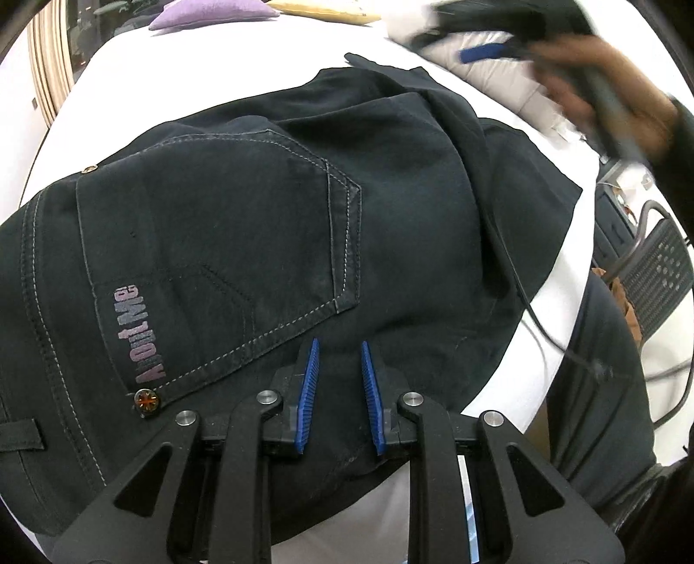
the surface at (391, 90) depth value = 19 centimetres
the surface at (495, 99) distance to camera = 49 centimetres
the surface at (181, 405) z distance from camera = 9 centimetres
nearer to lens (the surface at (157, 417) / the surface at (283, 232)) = The surface at (157, 417)
